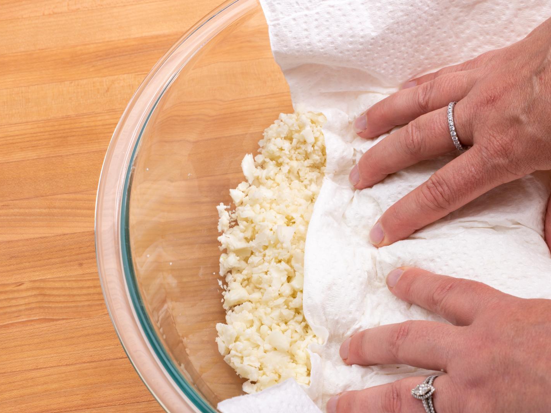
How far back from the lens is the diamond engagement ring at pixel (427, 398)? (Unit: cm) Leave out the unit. 28.3
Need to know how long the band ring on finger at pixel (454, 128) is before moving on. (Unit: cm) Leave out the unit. 2.3
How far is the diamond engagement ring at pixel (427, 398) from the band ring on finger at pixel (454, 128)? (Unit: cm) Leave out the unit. 13.0
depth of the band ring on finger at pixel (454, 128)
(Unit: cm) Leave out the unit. 33.3
